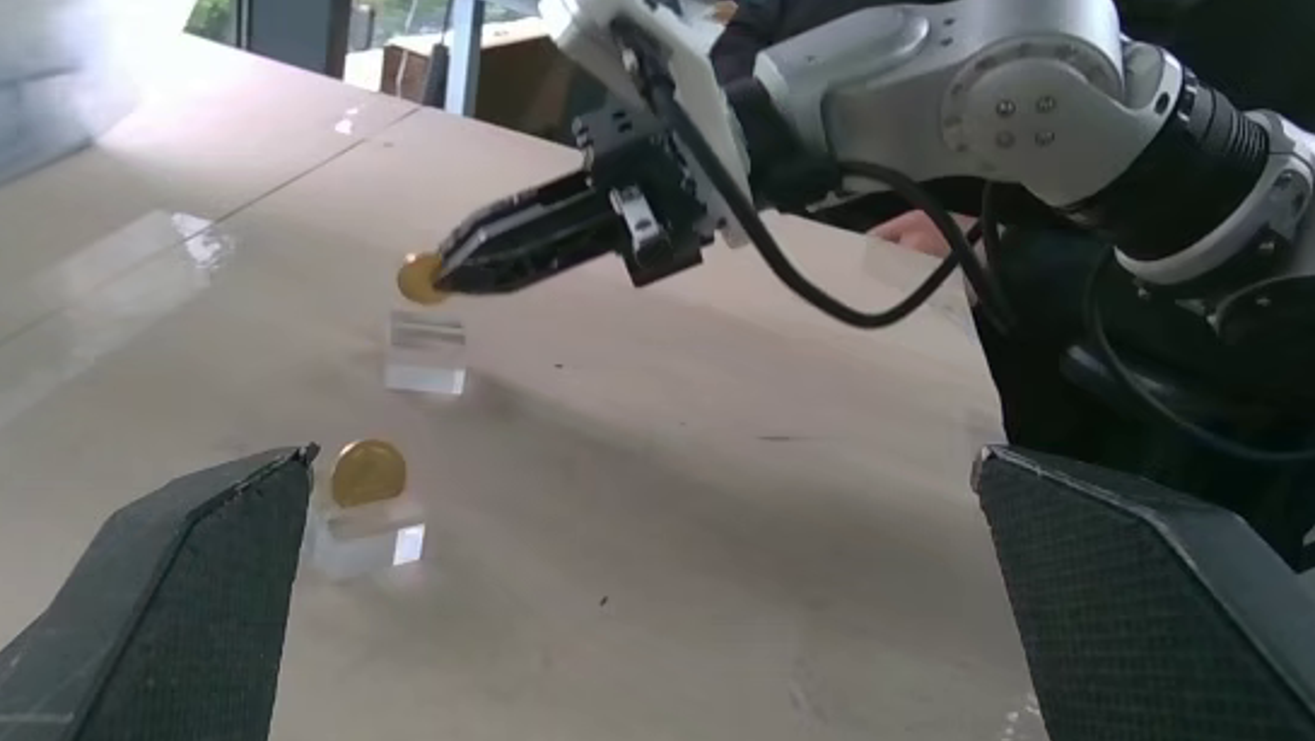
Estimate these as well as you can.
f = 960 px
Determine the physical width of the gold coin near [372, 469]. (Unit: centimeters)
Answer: 2.2 centimetres.
